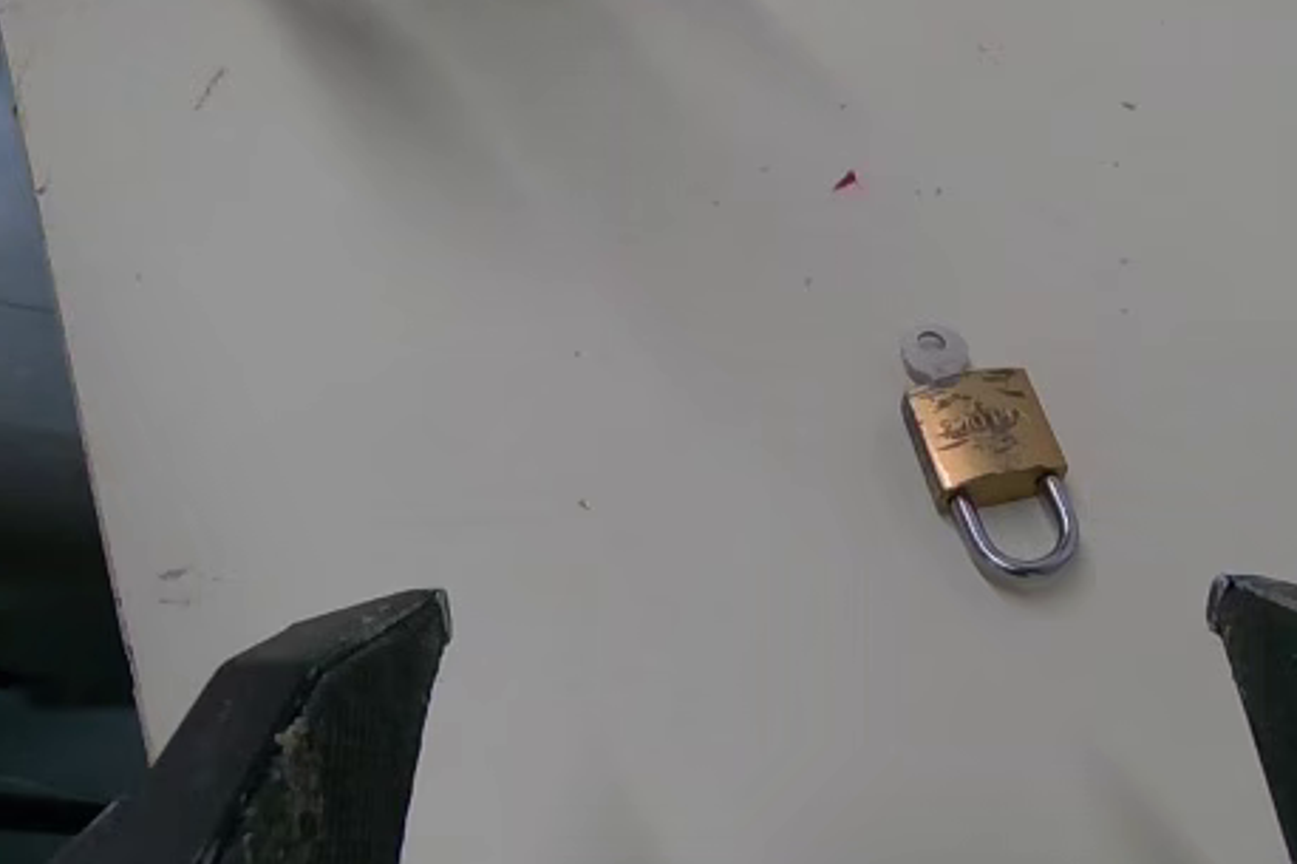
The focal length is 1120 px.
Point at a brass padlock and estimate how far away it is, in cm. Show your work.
Position in the image: (981, 434)
Edge pixels: (924, 473), (1048, 426)
Size in pixels = √((1048 - 924)² + (473 - 426)²) = 133 px
True size ≈ 2.4 cm
Depth = focal length × true size / size in pixels = 1120 × 2.4 / 133 = 20.2 cm
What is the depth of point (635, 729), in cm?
17.5
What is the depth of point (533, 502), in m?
0.201
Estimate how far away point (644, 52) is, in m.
0.265
